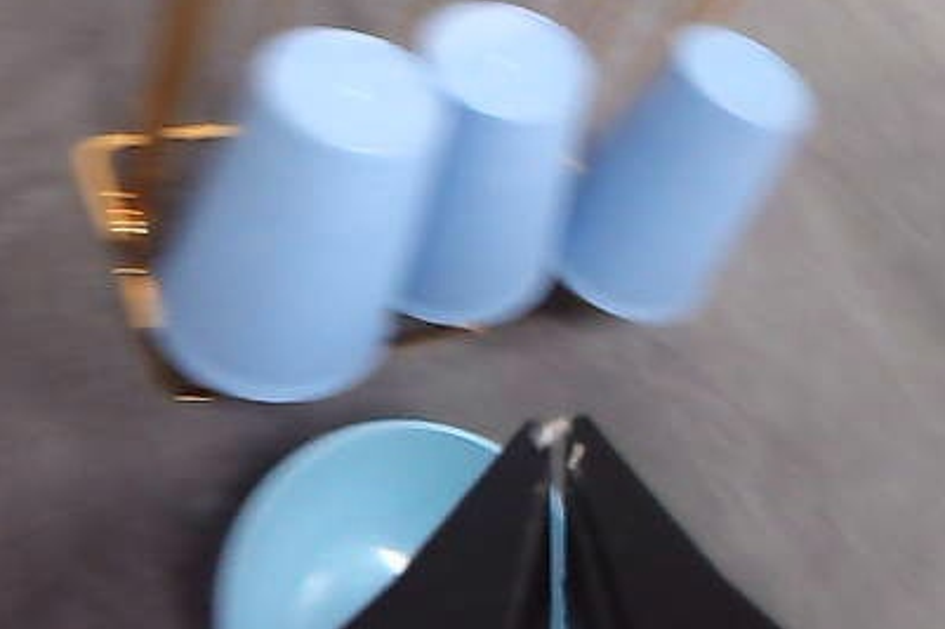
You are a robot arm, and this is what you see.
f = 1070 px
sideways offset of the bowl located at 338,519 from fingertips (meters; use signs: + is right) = -0.076
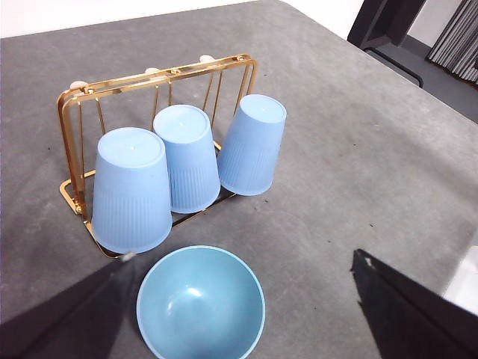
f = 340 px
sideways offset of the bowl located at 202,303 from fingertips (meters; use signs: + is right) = -0.047
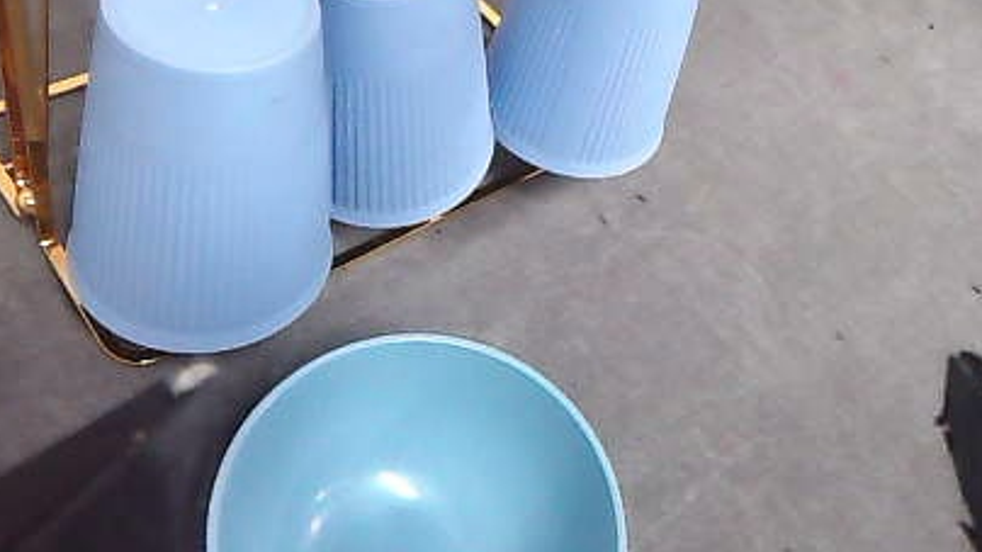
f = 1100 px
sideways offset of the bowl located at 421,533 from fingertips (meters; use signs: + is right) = -0.054
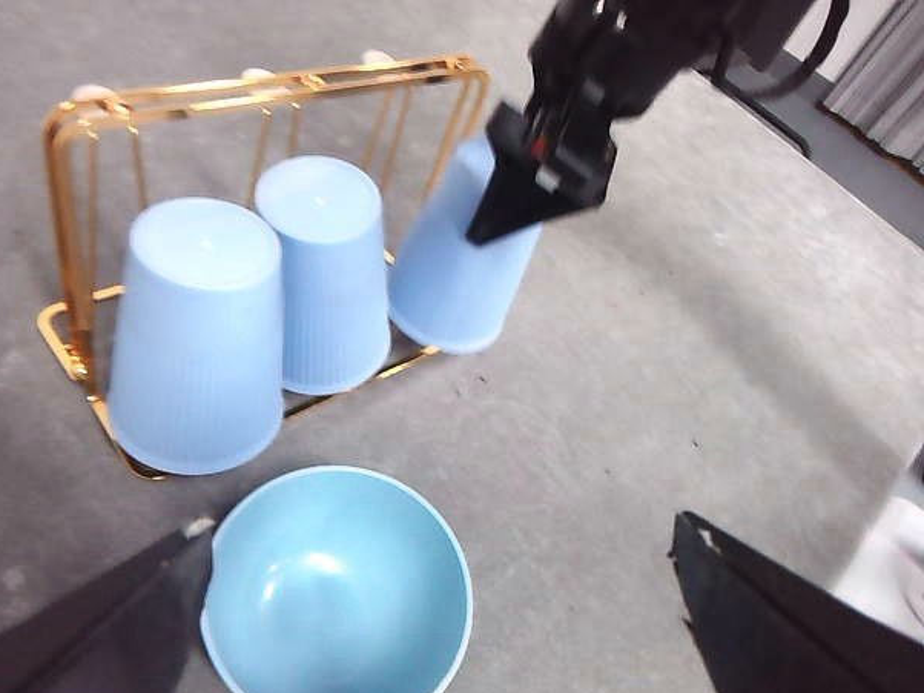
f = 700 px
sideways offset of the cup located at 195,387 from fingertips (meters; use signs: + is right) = -0.106
